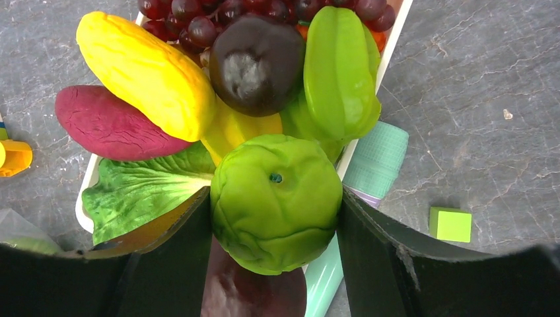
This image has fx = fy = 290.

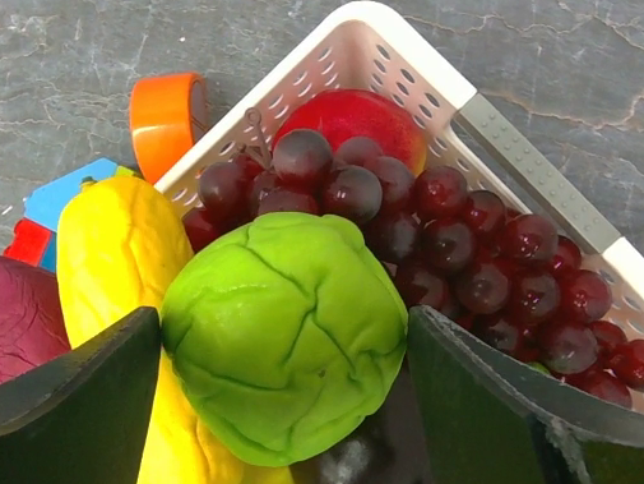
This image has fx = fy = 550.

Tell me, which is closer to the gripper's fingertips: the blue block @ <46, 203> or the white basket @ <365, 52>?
The white basket

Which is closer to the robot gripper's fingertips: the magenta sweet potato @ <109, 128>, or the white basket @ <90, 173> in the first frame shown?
The magenta sweet potato

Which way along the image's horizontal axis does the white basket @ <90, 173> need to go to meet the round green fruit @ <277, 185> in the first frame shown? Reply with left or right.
Right

